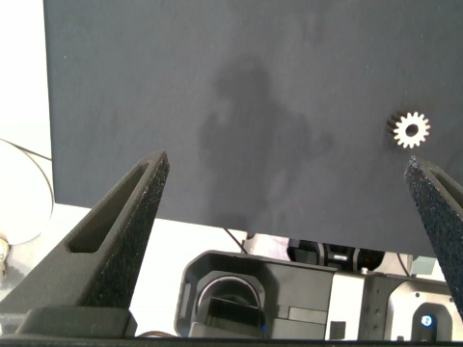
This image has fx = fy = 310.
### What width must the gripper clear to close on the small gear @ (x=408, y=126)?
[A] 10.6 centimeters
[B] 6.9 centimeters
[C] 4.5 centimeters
[C] 4.5 centimeters

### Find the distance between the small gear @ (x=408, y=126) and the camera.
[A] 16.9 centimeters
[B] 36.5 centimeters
[B] 36.5 centimeters

